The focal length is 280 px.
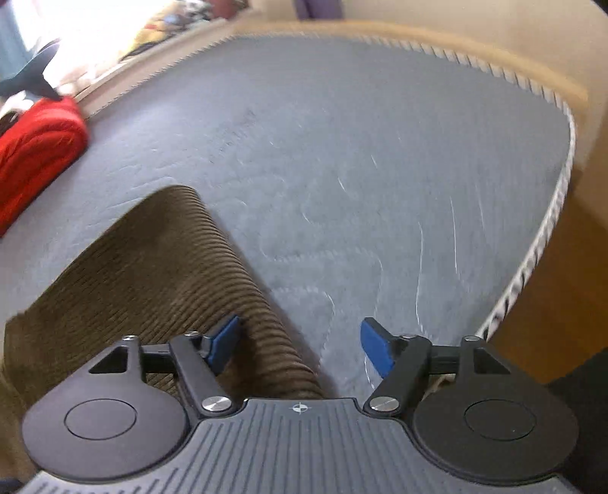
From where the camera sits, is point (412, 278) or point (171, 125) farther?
point (171, 125)

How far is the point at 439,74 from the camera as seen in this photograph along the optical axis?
0.456m

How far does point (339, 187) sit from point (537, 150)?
11.38 inches

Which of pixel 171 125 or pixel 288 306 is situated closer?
pixel 288 306

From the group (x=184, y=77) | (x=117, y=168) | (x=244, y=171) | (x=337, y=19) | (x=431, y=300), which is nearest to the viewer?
(x=431, y=300)

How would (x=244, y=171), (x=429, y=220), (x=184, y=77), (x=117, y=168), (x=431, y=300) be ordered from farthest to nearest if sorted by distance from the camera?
(x=184, y=77), (x=117, y=168), (x=244, y=171), (x=429, y=220), (x=431, y=300)

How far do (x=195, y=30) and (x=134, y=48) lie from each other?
387 millimetres

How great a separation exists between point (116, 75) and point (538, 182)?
1598mm

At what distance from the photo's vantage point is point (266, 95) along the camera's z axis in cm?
52.8

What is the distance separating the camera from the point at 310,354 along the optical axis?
208 mm

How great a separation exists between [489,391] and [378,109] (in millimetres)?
441

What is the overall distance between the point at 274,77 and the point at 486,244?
0.593 metres

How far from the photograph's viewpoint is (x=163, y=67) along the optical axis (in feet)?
3.660

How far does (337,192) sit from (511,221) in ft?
0.631

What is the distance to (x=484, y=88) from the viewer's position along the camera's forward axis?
39.3 centimetres

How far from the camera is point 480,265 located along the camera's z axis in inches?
8.62

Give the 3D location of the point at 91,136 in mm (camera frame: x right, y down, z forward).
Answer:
(-778, -430, 791)

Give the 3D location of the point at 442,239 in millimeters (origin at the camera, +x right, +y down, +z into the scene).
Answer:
(129, -12, 245)

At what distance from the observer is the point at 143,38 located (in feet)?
3.472

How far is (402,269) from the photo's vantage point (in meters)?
0.237

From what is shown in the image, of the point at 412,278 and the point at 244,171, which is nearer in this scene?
the point at 412,278

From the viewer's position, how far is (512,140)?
0.973ft

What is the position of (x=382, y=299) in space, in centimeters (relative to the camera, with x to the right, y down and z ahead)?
(6.4, 3.8, 22.4)
